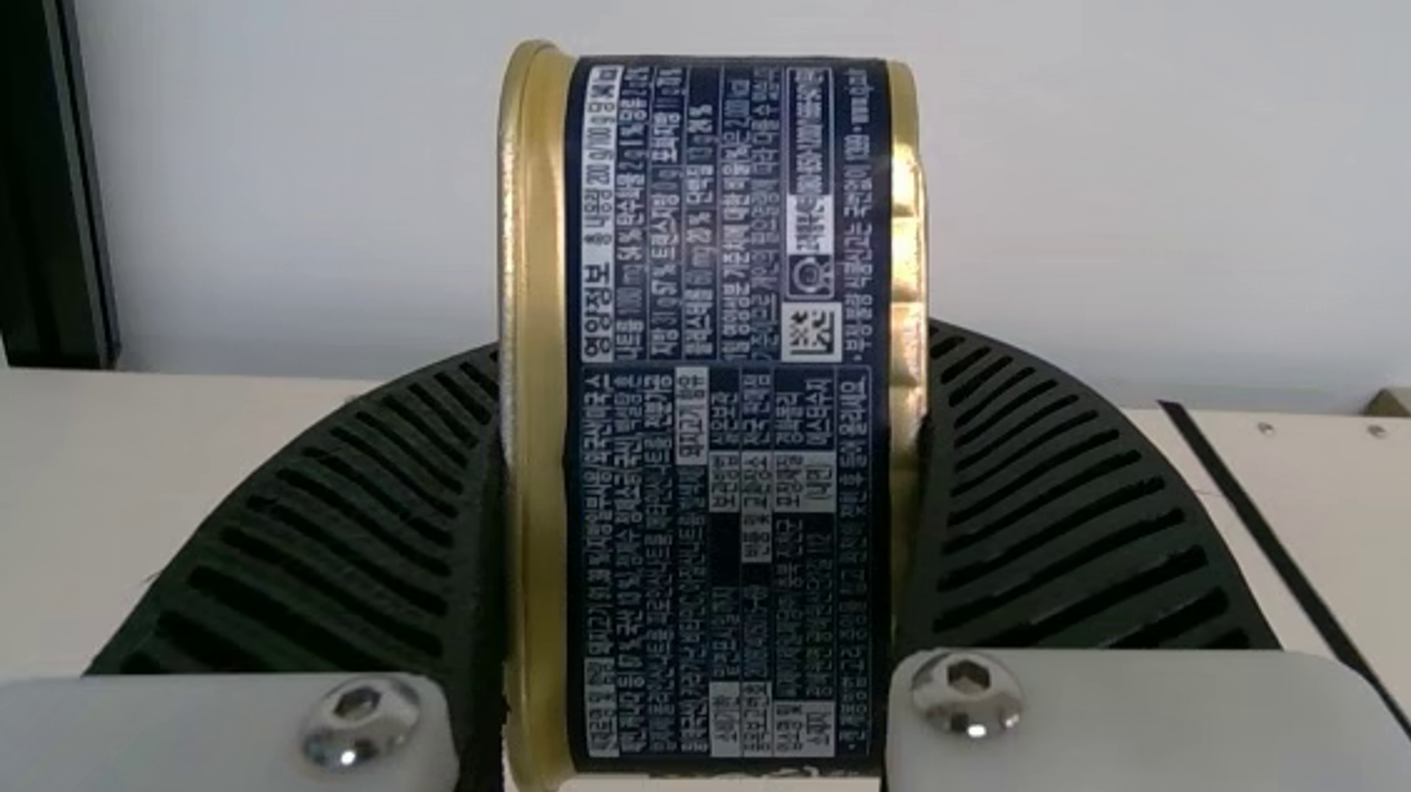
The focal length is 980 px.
- The can located at <712, 221> — how wide is it in reality?
Options: 7.9cm | 4.4cm
- 4.4cm
- What does the can located at <712, 221> measure lengthwise?
Options: 12.7cm | 33.9cm | 7.8cm | 20.8cm
- 7.8cm
